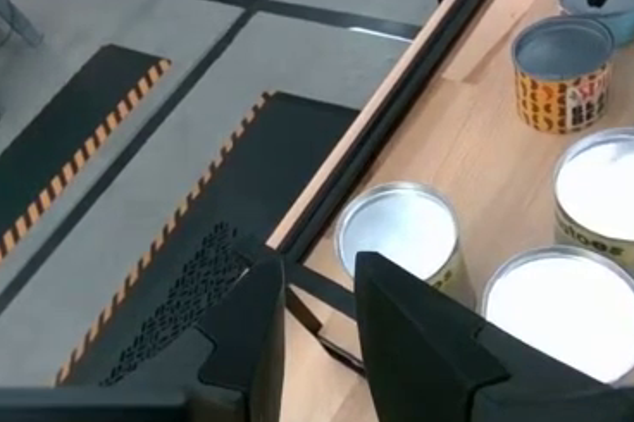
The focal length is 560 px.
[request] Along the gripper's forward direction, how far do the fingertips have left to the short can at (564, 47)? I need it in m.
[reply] 0.306
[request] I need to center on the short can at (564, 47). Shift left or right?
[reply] right
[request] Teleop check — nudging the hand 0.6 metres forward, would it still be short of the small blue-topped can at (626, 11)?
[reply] no
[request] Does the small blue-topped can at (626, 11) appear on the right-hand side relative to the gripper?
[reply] yes
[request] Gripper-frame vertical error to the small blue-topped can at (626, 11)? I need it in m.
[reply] up 0.033
